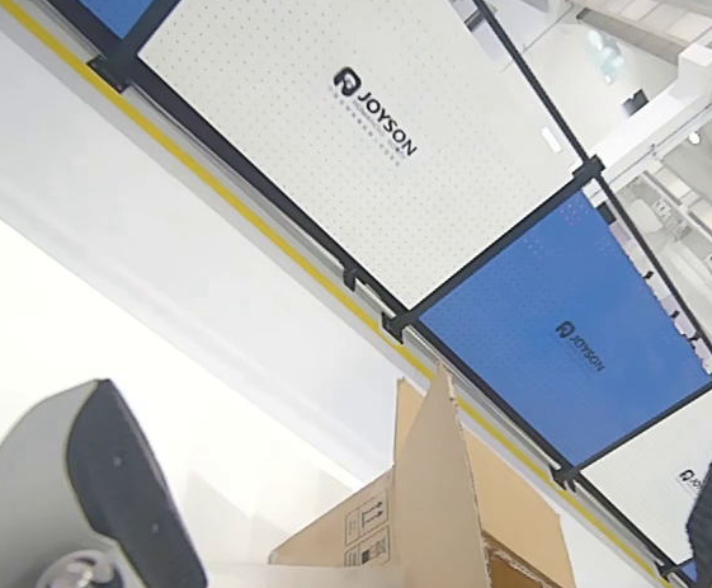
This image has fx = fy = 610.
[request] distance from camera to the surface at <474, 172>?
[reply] It's roughly 253.3 cm from the lens.
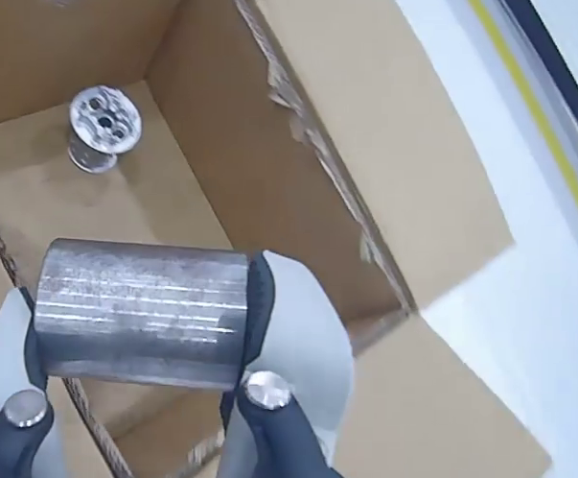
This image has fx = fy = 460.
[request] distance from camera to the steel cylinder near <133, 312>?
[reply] It's roughly 10.1 cm from the lens.
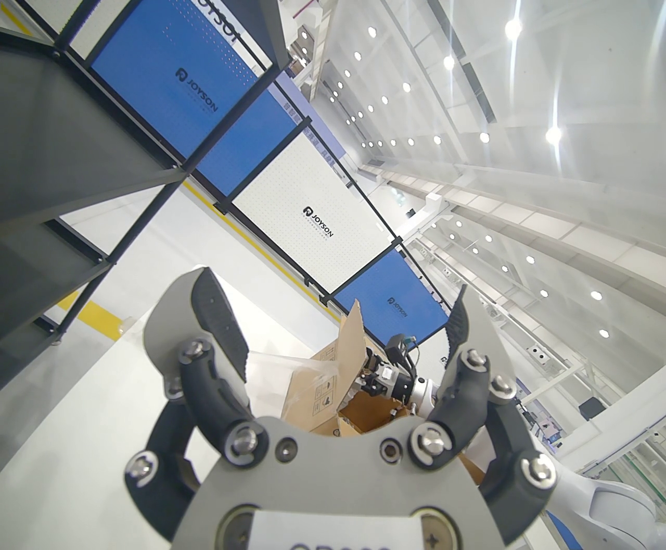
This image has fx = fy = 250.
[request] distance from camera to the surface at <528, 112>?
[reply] It's roughly 443.1 cm from the lens.
